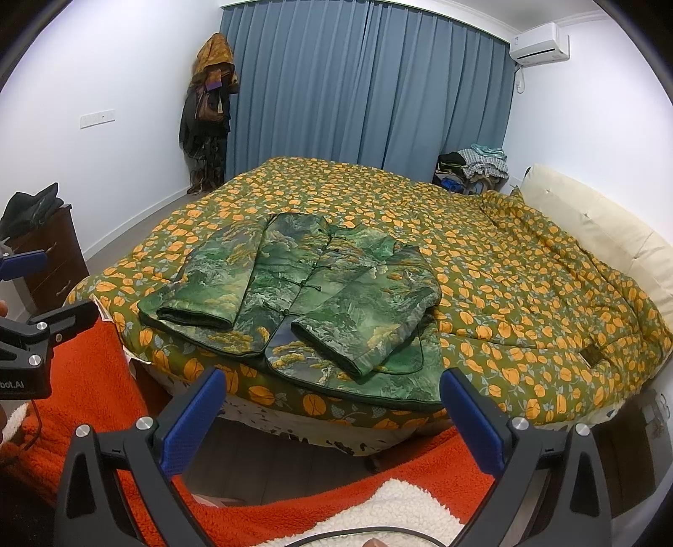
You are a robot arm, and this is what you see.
Query: Find the real distance, not the image one, between the spot at pixel (277, 175) and the spot at pixel (322, 306). I need it in cm.
Result: 113.9
Query: please estimate depth for the spot at pixel (337, 251)
I need it in cm.
Result: 69.1
Query: the depth at the spot at pixel (482, 385)? I need it in cm.
Result: 39.1
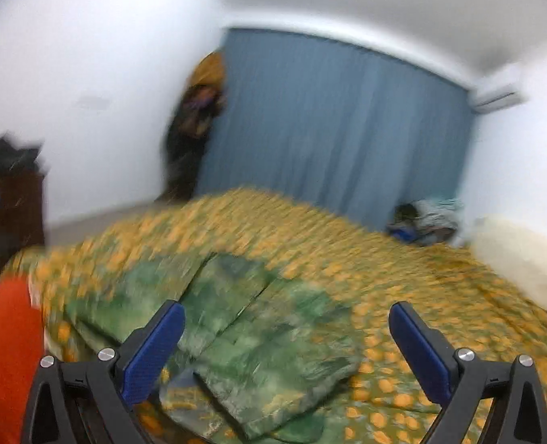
Query: Find the real distance, not the image one, between the spot at pixel (481, 227) and the spot at pixel (244, 146). I need it in cm.
Result: 256.3
Query: please estimate depth for the spot at pixel (244, 146)
I need it in cm.
Result: 279.0
Query: the depth at the spot at pixel (481, 227)? I need it in cm.
Result: 142.5
